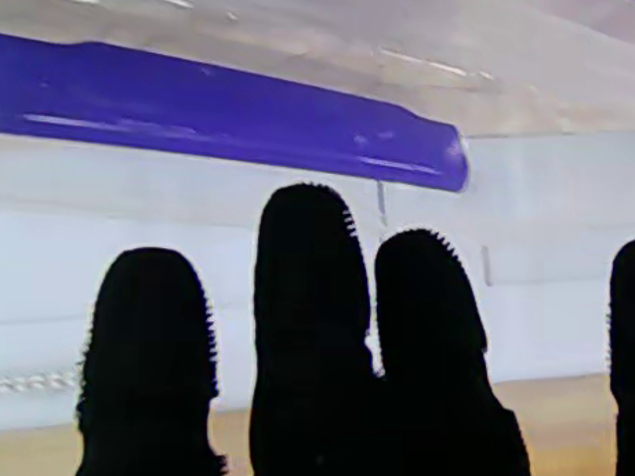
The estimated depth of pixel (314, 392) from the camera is 9.4 cm.
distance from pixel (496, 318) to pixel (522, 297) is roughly 1.8 cm
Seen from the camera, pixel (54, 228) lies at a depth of 39.7 cm.
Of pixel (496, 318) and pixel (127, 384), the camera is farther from pixel (496, 318).
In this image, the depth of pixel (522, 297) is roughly 38.1 cm.
